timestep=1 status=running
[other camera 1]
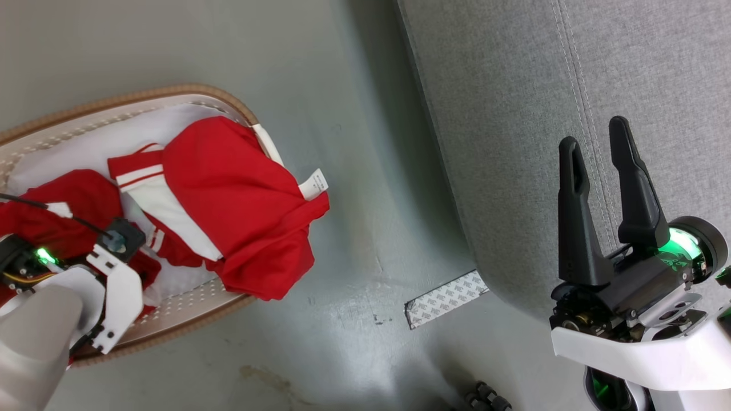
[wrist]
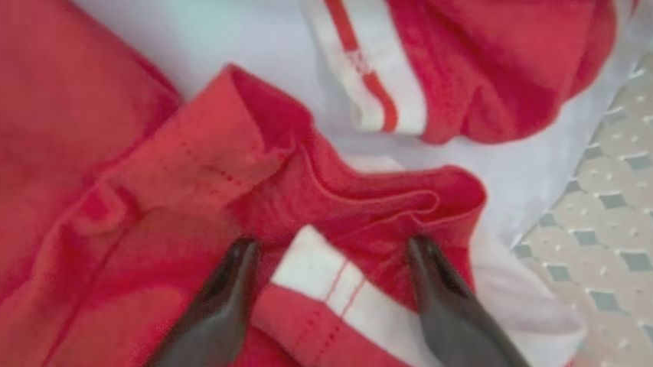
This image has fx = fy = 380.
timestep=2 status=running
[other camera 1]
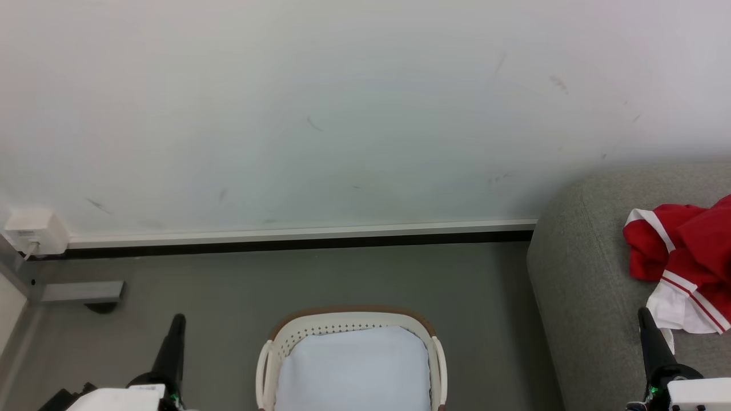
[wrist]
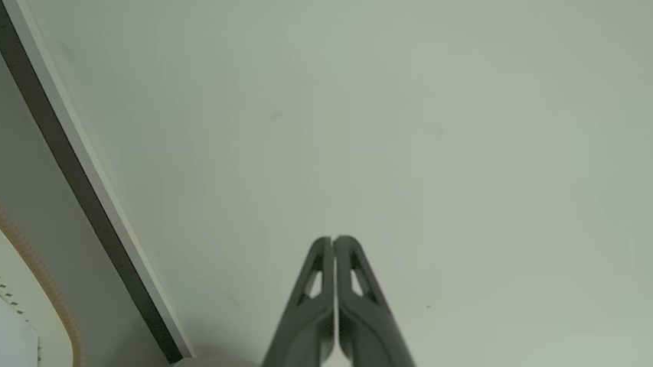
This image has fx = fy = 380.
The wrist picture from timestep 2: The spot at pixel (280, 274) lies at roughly 703 mm from the camera.
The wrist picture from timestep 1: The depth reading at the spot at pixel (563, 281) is 103 mm.
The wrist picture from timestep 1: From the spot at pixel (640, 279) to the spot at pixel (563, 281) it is 20 mm.
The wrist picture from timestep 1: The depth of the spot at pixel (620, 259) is 93 mm.
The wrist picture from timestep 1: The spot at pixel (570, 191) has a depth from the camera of 116 mm.
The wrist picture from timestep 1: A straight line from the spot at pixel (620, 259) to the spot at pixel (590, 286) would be 10 mm long.
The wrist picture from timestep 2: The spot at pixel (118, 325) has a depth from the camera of 706 mm.
